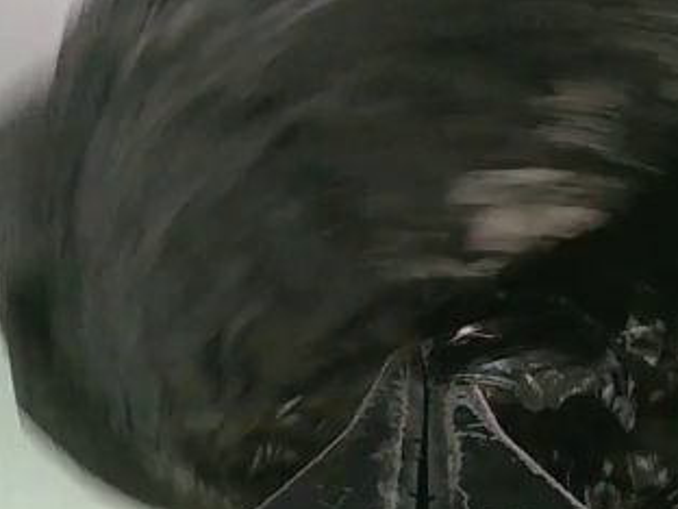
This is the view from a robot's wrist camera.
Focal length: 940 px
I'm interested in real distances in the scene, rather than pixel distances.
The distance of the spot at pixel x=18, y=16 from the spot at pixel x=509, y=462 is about 830mm.
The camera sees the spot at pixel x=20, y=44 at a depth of 867mm.
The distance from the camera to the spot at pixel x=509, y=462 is 96mm.
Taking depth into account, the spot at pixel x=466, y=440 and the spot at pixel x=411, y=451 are 6mm apart.
